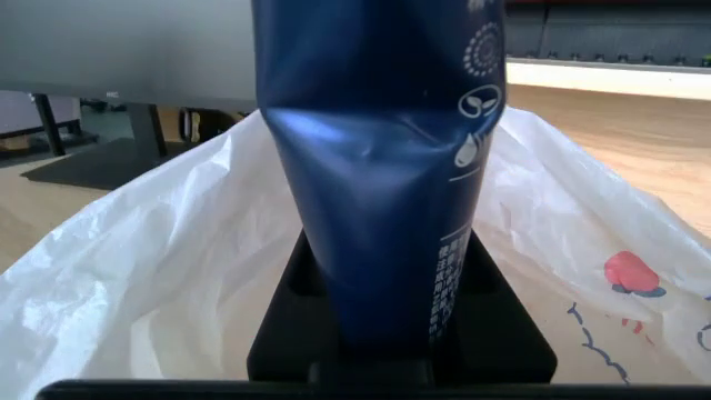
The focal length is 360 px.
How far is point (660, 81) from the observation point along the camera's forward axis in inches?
7.97

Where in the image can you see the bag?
(143, 267)

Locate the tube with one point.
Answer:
(383, 167)
